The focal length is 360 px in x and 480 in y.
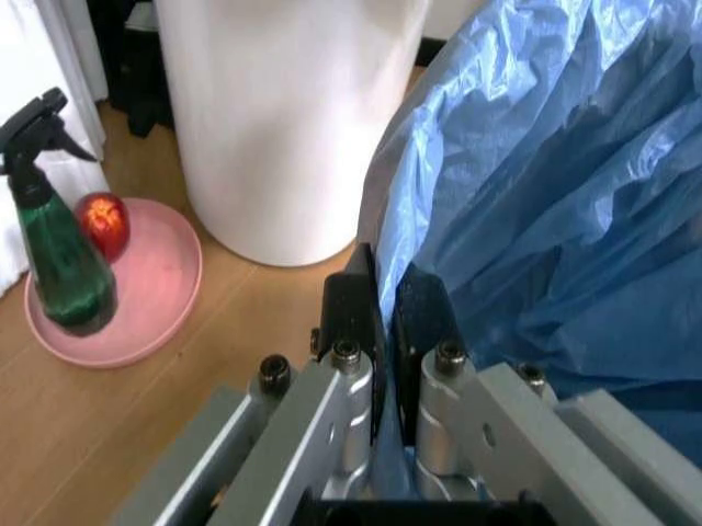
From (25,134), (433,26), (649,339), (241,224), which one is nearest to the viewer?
(649,339)

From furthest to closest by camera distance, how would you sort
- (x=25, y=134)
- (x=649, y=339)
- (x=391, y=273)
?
(x=25, y=134) → (x=649, y=339) → (x=391, y=273)

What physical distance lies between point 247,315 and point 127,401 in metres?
0.173

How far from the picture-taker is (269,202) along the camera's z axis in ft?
1.644

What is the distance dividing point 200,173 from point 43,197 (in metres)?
0.187

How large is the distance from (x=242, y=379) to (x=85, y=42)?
499 millimetres

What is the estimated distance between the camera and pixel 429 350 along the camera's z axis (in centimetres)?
8.8

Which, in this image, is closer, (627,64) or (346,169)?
(627,64)

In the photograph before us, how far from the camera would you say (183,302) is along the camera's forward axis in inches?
20.12

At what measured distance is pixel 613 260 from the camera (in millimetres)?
189

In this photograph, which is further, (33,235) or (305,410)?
(33,235)

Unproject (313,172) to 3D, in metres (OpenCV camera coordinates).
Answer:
(-0.048, -0.092, 0.474)

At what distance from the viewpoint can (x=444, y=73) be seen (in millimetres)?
122

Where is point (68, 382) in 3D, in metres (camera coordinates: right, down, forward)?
(-0.354, 0.112, 0.445)

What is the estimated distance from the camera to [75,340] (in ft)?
1.502

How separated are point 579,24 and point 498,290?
4.42 inches

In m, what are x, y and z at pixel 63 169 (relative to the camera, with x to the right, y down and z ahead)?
(-0.373, -0.093, 0.460)

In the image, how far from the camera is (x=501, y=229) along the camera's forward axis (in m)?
0.192

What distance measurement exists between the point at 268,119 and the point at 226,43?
0.075 metres

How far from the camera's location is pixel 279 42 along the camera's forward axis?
363 millimetres

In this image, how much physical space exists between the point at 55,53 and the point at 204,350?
322 mm

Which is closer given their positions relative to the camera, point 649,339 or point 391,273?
point 391,273

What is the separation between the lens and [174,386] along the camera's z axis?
0.472m
